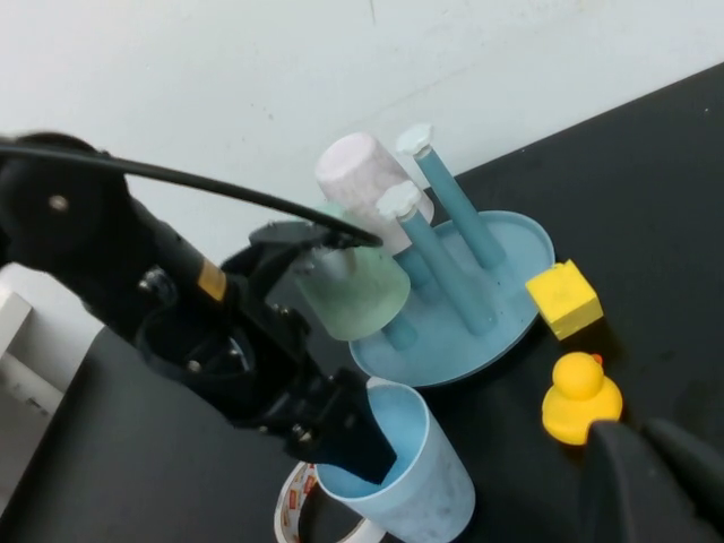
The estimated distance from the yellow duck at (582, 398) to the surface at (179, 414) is 35 cm.
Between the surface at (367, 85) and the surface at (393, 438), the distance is 31 cm.
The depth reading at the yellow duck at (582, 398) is 36 cm.
